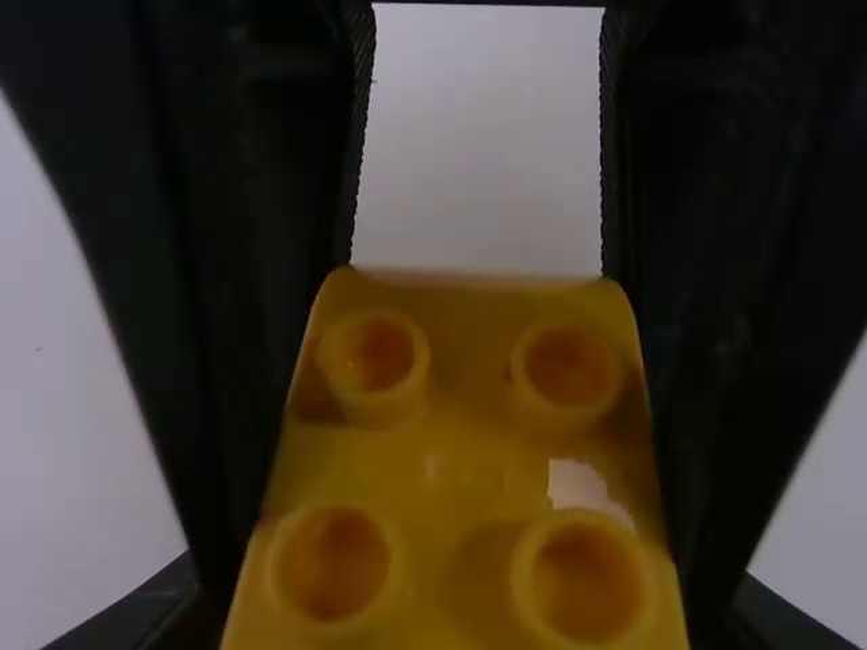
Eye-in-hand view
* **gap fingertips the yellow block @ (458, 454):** 4.2 cm.
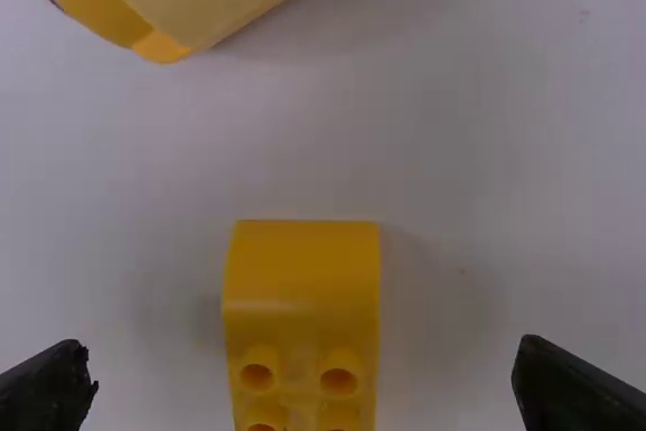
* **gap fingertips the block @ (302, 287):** 2.2 cm.
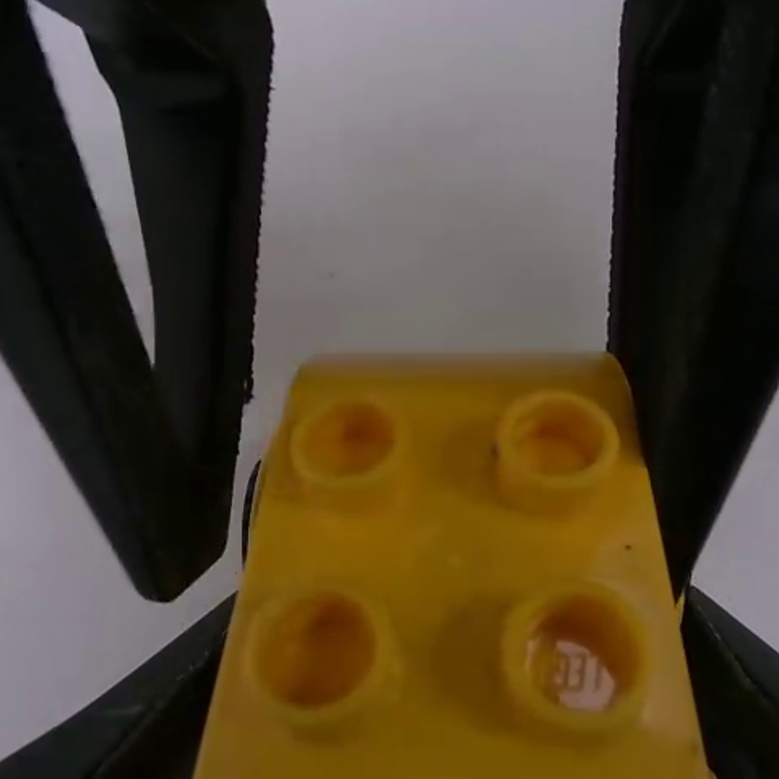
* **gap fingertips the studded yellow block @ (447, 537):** 4.2 cm.
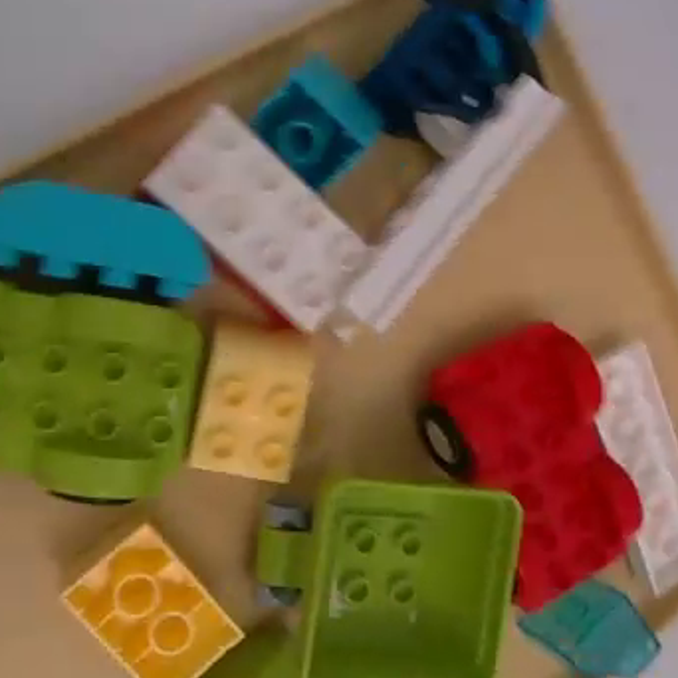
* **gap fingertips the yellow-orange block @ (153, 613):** 15.7 cm.
